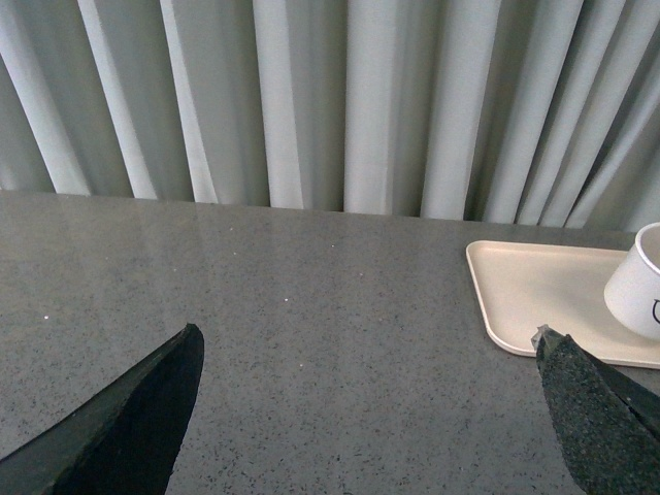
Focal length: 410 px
Input: how much to nudge the hand left or right for the mug at x=633, y=286
No need to be exact. Reply in plain English.
Output: About 11 inches right.
Input: If the end effector travels 20 inches straight along where it's pointed, does it stop short of the mug at x=633, y=286?
Output: No.
